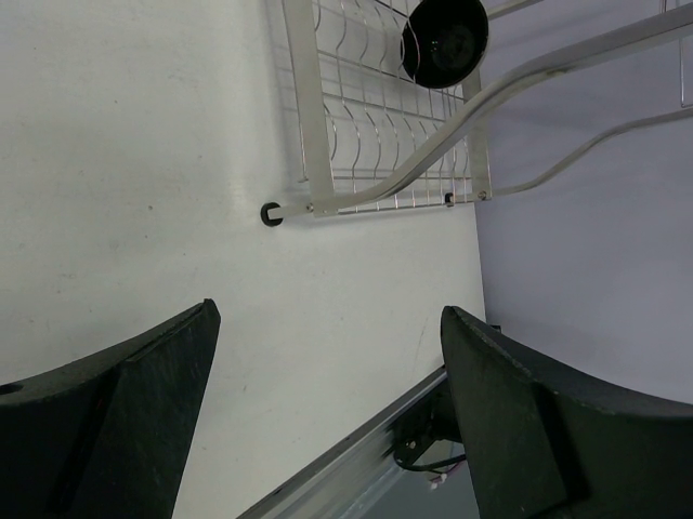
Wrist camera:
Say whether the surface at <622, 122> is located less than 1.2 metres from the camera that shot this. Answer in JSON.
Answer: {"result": true}
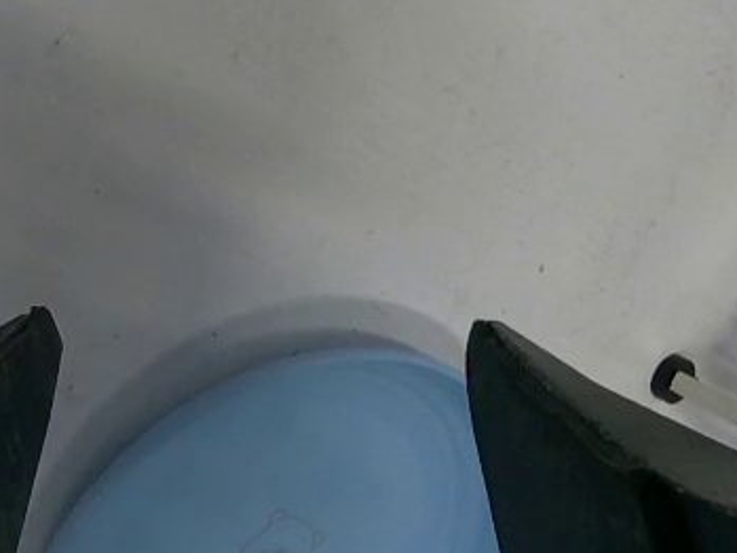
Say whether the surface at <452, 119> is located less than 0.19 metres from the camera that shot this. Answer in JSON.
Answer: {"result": false}
